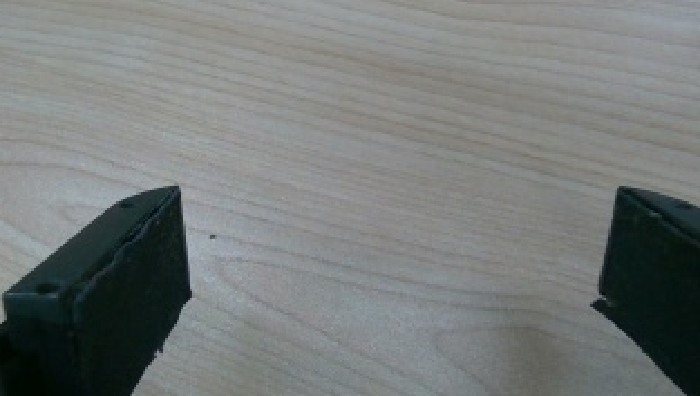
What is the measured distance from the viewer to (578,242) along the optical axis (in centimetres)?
12.7

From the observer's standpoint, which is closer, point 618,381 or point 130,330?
point 130,330

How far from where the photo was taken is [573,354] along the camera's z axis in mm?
114

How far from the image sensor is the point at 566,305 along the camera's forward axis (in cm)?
12.0

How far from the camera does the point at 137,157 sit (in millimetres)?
143

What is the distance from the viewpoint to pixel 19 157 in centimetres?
14.5

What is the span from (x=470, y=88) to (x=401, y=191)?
0.043 meters

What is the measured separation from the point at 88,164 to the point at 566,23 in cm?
16.0

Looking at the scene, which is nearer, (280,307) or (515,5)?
(280,307)

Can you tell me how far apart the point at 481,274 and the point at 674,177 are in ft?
0.206

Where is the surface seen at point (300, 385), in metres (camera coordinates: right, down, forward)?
(-0.011, 0.043, 0.114)

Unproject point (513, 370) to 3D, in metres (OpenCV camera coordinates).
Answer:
(0.038, 0.040, 0.113)

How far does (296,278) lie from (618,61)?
0.122 metres

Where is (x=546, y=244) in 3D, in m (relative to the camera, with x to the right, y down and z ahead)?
(0.051, 0.012, 0.127)

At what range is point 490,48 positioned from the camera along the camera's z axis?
15.8cm

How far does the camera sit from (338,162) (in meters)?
0.140

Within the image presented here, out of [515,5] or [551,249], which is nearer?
[551,249]

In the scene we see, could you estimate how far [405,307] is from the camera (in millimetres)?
121

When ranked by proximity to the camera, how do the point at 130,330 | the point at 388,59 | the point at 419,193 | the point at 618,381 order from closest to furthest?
the point at 130,330 → the point at 618,381 → the point at 419,193 → the point at 388,59

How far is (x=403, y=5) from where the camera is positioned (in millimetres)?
169

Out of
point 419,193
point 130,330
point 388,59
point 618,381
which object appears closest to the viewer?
point 130,330

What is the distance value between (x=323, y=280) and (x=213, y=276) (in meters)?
0.028

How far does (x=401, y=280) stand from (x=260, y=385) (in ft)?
0.137
